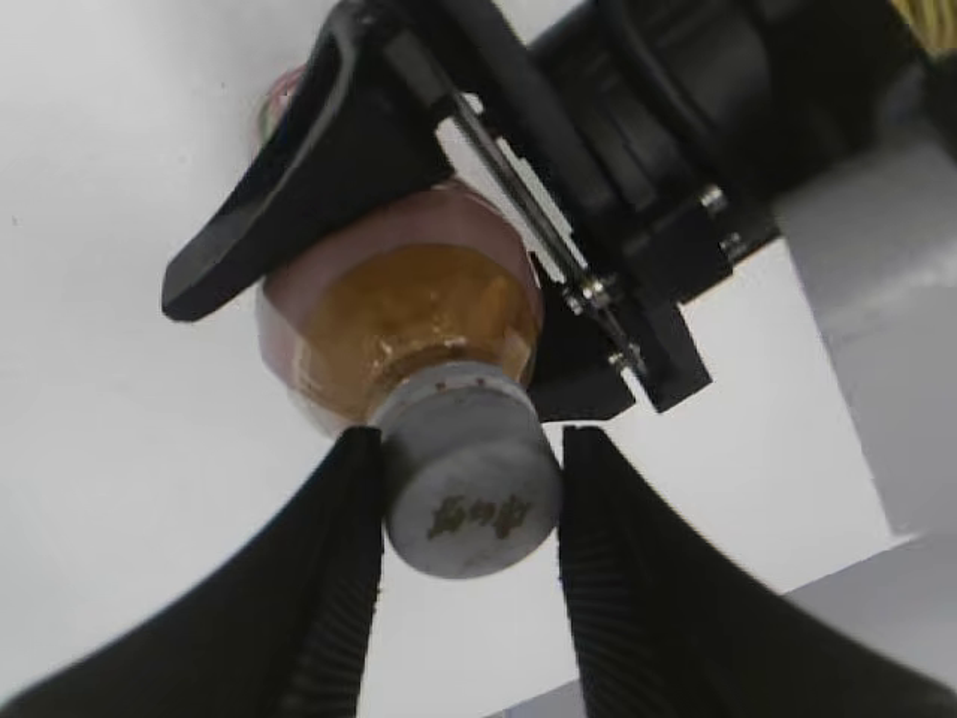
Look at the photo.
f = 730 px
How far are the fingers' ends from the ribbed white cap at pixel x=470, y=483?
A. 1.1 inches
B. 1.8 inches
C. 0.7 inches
C. 0.7 inches
